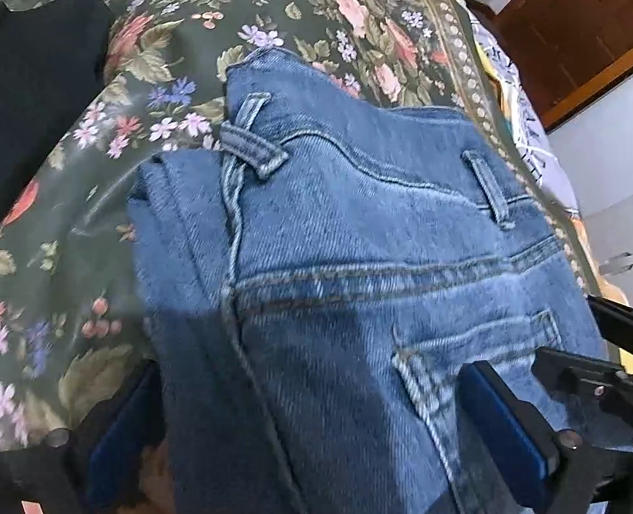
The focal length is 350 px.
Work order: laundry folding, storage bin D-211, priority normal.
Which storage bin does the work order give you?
Bin D-211
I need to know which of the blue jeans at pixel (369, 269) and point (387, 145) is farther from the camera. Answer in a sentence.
Point (387, 145), it's more distant.
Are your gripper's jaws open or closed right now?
They are open.
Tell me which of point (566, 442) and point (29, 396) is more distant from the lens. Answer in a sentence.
Point (29, 396) is more distant.
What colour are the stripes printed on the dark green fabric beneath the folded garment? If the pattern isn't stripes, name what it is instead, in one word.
Floral
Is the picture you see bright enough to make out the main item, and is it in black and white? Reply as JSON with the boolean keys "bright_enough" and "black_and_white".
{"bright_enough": true, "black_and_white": false}
